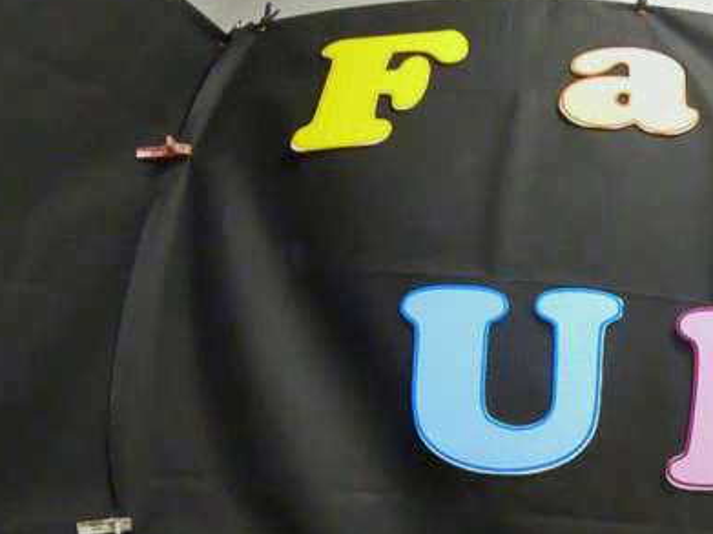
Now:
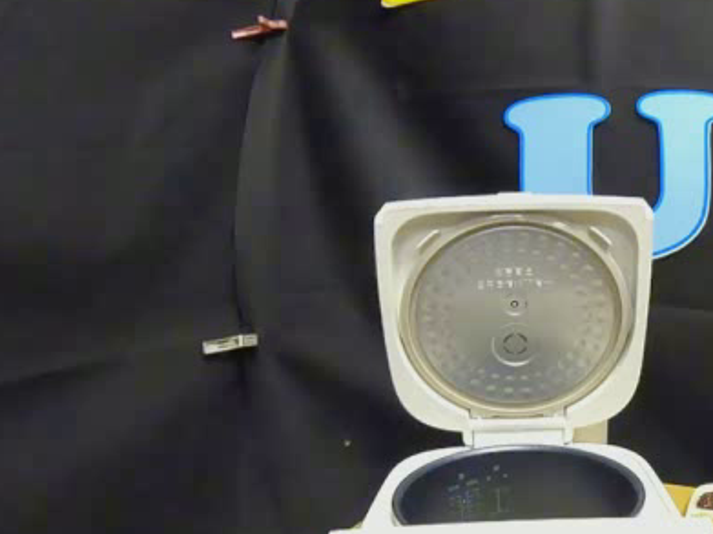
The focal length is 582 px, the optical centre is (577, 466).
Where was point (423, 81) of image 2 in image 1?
[320, 250]
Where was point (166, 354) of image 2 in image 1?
[41, 531]
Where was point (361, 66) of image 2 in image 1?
[259, 220]
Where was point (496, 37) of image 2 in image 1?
[402, 209]
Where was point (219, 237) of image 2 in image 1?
[97, 402]
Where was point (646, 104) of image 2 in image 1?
[544, 303]
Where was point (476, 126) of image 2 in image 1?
[371, 312]
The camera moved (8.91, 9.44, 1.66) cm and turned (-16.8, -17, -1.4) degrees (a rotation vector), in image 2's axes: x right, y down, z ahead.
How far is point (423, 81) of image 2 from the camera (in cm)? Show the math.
Same point in image 1: (320, 250)
Lens distortion: too large to triangulate
Depth by eye ≈ 74.3 cm
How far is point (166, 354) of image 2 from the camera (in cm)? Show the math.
Same point in image 1: (41, 531)
Lens distortion: too large to triangulate
Depth by eye ≈ 76.3 cm
